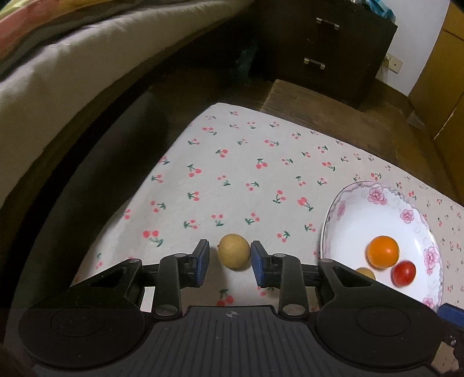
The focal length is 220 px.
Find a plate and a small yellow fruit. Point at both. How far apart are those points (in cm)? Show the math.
Plate: at (377, 188), depth ≈ 21.0 cm
Small yellow fruit: at (233, 255), depth ≈ 14.7 cm
Difference in the image plane ≈ 17.4 cm
Depth difference = 21.0 - 14.7 = 6.3 cm
Distance = √(difference in the image plane² + depth difference²) = √(17.4² + 6.3²) = 18.5 cm
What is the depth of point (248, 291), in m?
0.17
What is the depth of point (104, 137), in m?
0.17
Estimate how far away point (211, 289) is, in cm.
16.1
